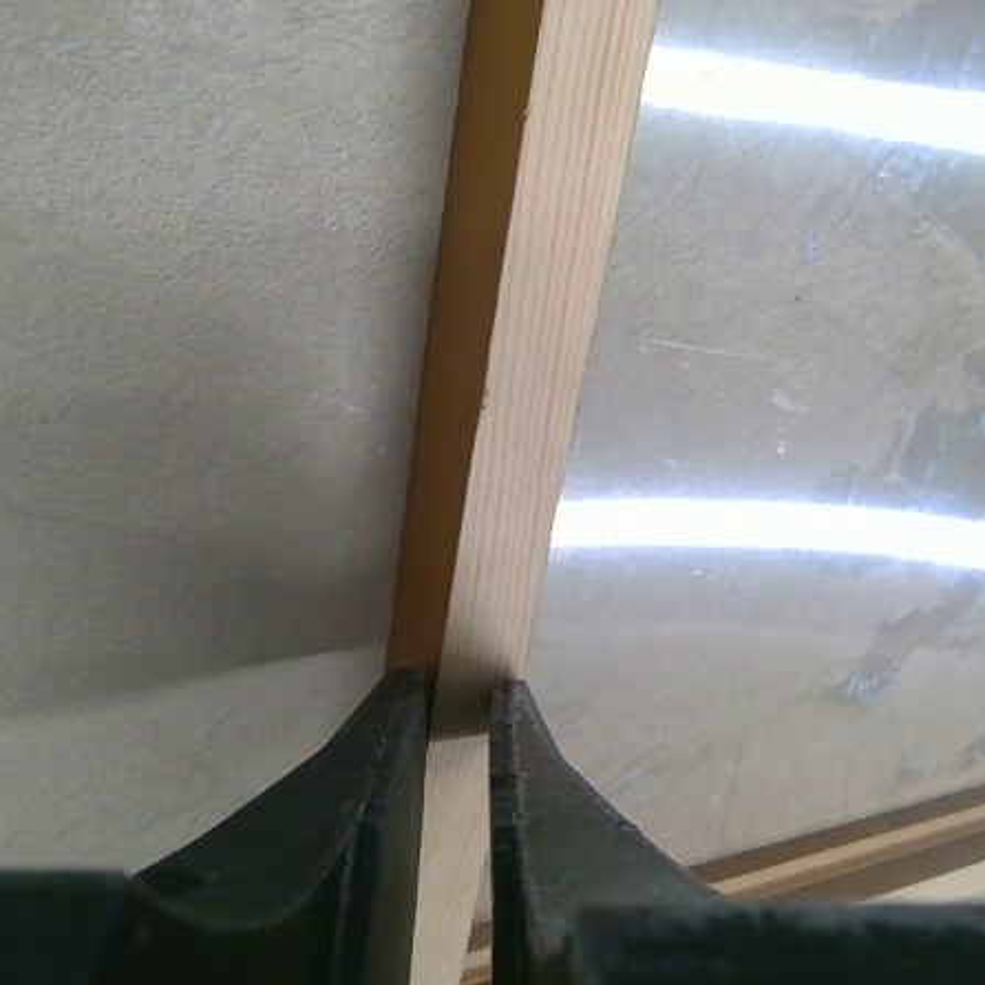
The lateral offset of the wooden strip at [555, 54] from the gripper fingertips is 0.014 meters to the right.
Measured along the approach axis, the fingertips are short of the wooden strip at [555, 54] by 0.039 meters.
